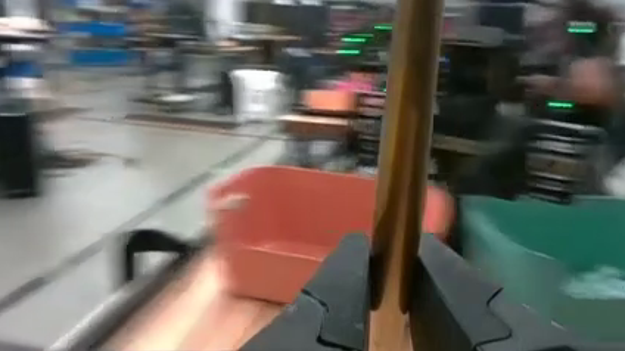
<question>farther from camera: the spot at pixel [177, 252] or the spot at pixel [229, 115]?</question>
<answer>The spot at pixel [229, 115]</answer>
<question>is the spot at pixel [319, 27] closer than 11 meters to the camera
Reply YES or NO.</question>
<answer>YES</answer>
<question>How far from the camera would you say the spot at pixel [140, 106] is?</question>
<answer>5.6 meters</answer>
